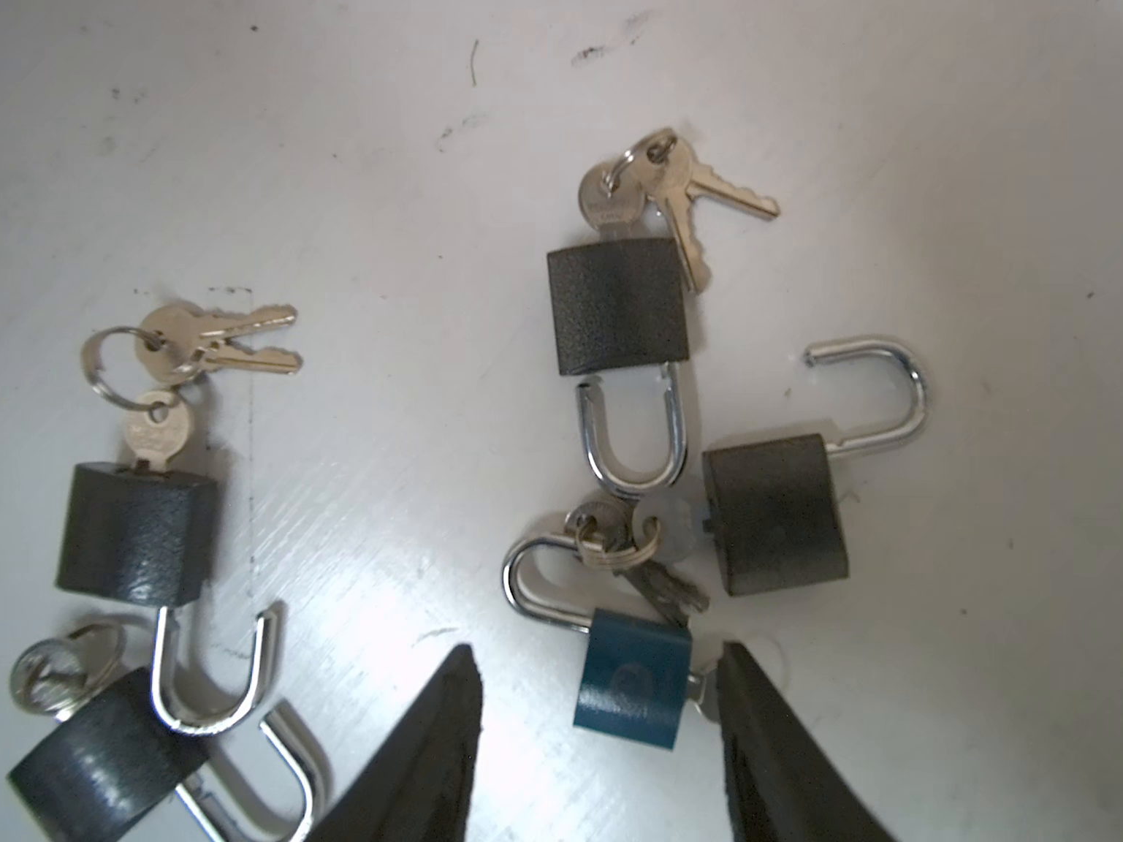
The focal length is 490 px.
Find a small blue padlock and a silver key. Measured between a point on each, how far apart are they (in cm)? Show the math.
Small blue padlock: at (633, 691), depth: about 11.6 cm
Silver key: at (155, 432), depth: about 12.4 cm
Gap across the image: about 13.3 cm
Depth gap = 12.4 - 11.6 = 0.8 cm
Distance = sqrt(gap across the image^2 + depth gap^2) = sqrt(13.3^2 + 0.8^2) = 13.3 cm
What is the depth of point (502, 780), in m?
0.125
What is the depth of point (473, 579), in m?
0.127
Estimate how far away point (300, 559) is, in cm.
12.8
